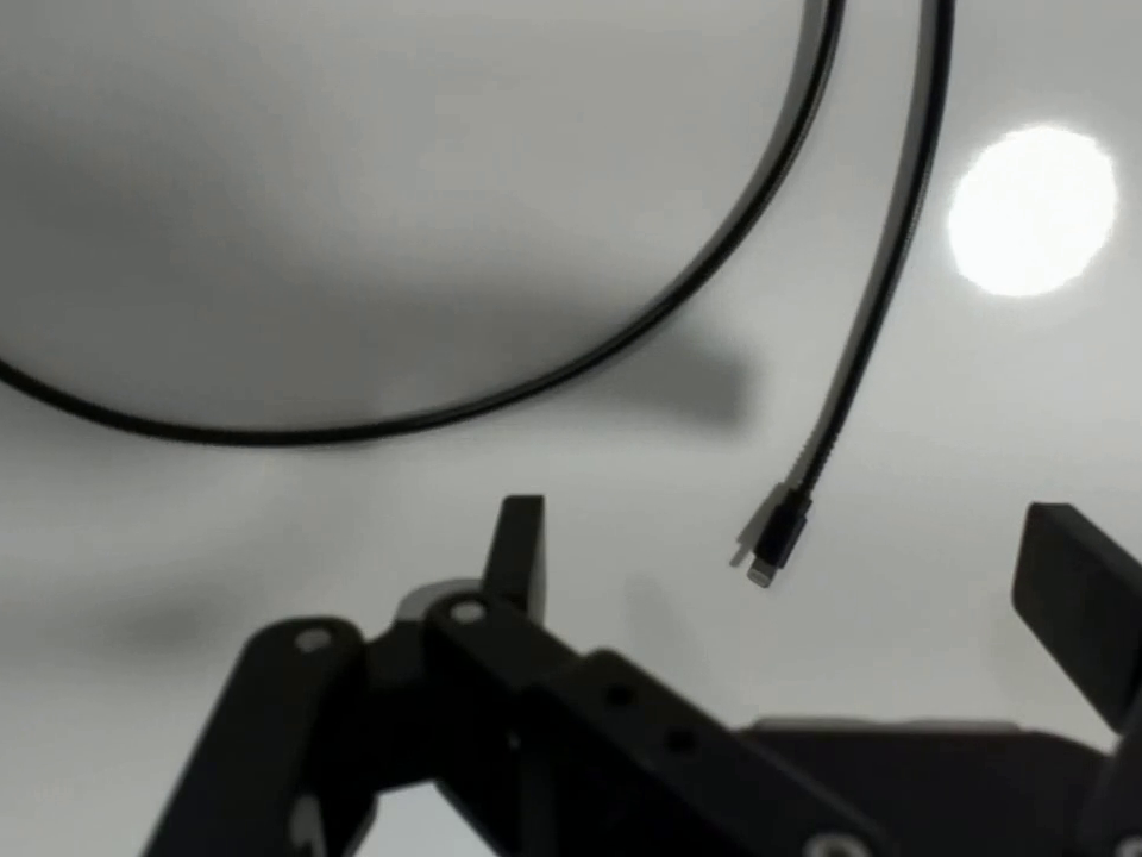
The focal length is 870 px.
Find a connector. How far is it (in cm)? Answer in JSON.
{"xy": [786, 519], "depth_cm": 21.8}
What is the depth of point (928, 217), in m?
0.200
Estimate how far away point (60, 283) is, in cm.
18.0
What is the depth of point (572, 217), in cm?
18.9
